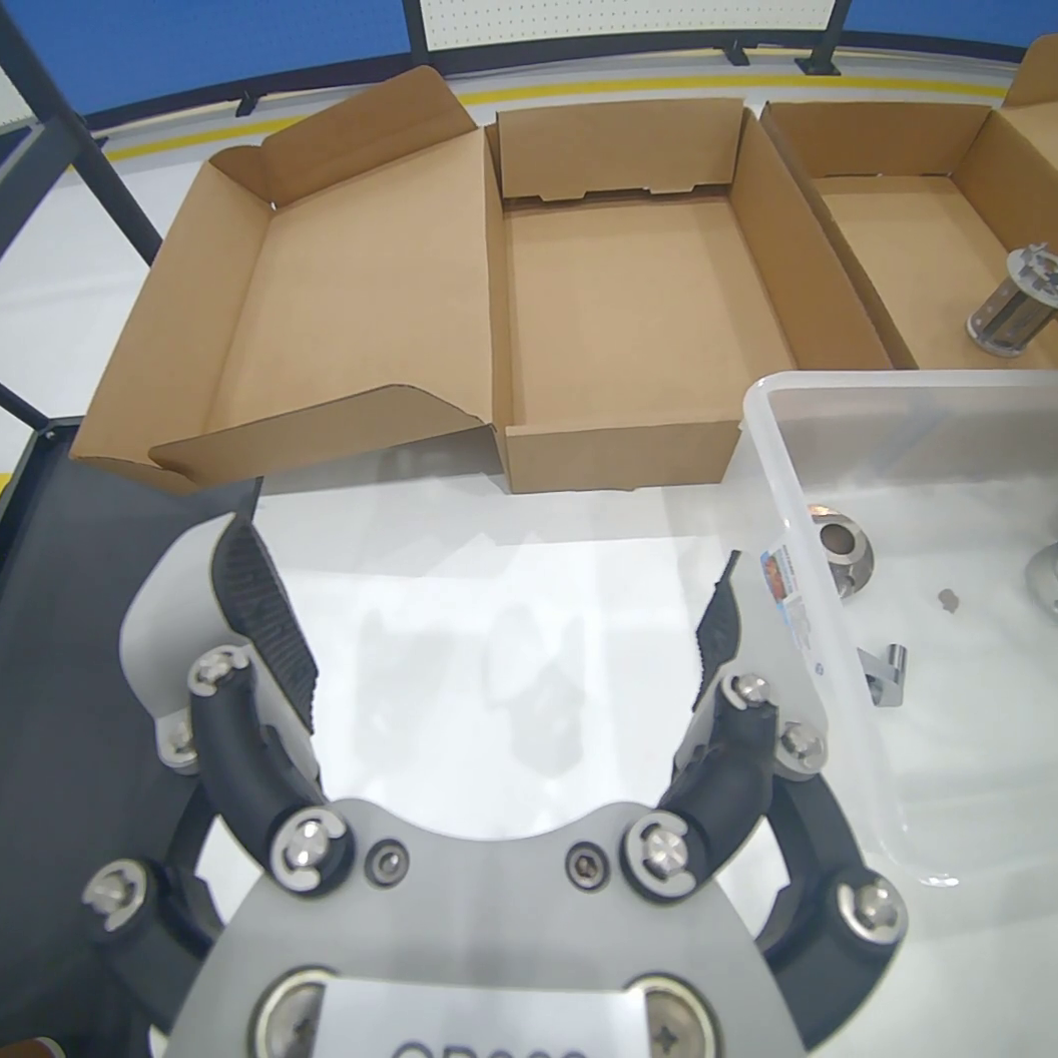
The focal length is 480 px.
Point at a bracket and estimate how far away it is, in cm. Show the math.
Pixel: (884, 672)
Edge pixels: (882, 653), (882, 706)
Size in the image = 706 − 653 = 53 px
Physical size ≈ 2.6 cm
Distance = focal length × physical size ÷ size in the image = 480 × 2.6 ÷ 53 = 23.5 cm
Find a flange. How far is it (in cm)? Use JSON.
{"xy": [844, 545], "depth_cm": 25.6}
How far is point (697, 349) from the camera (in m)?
0.332
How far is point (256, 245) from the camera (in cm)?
39.8
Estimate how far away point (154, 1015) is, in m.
0.057
